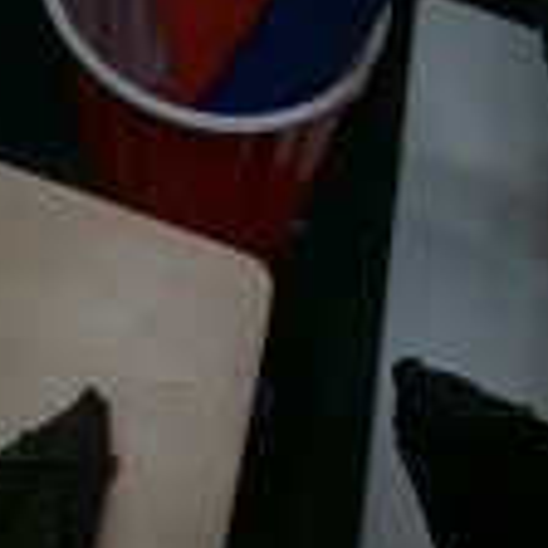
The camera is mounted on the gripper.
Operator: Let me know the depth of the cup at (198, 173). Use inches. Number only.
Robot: 8.2
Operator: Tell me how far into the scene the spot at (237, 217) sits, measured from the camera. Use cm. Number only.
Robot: 23.0
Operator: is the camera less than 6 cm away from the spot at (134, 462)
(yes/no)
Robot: No.
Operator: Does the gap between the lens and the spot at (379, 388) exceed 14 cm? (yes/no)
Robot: Yes.
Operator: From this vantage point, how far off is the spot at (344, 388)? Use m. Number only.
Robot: 0.288
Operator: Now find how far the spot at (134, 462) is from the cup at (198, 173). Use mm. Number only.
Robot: 78
